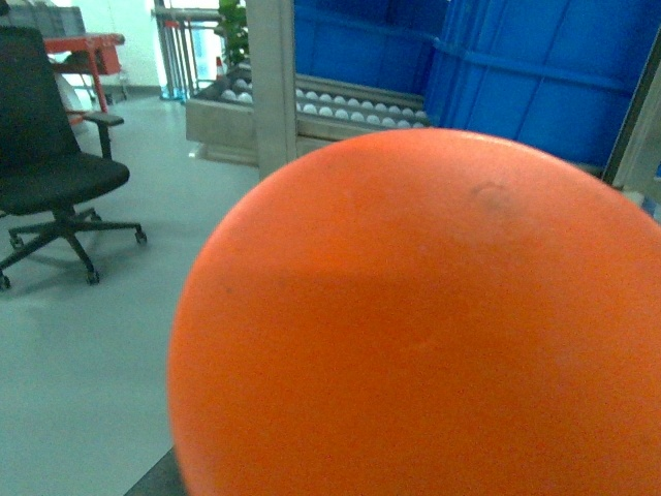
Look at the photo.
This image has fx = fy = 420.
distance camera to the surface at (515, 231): 66 millimeters
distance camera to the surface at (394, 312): 62 millimeters
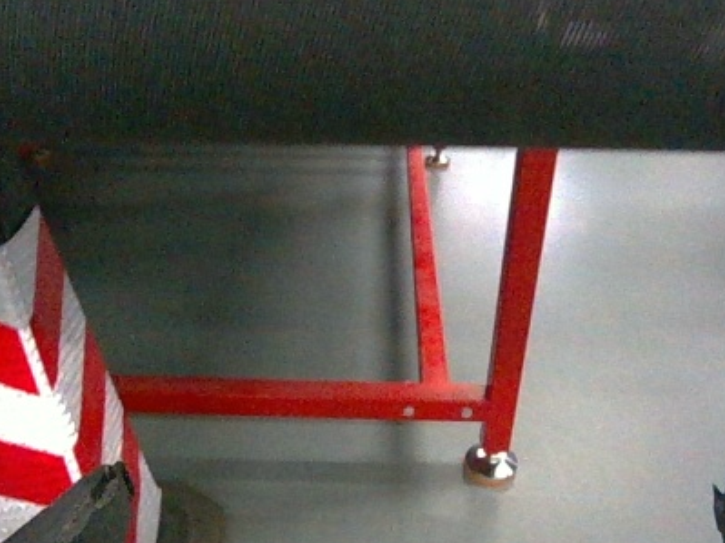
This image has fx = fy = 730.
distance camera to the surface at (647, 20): 185 millimeters
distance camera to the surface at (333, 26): 186 millimeters
